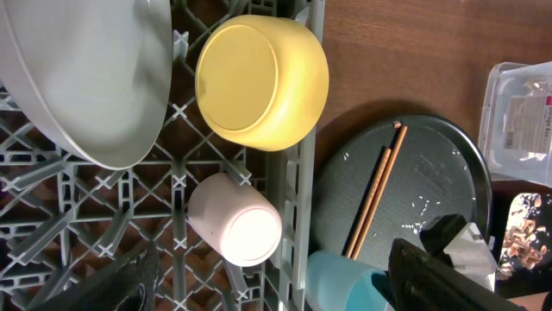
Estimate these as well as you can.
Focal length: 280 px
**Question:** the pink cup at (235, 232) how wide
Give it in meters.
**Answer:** Around 0.061 meters across.

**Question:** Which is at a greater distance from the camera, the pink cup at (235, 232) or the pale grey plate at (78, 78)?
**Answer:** That's the pink cup.

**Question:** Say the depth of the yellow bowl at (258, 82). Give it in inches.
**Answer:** It's 8.1 inches away.

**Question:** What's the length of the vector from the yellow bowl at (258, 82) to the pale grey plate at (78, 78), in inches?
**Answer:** Estimated: 4.4 inches.

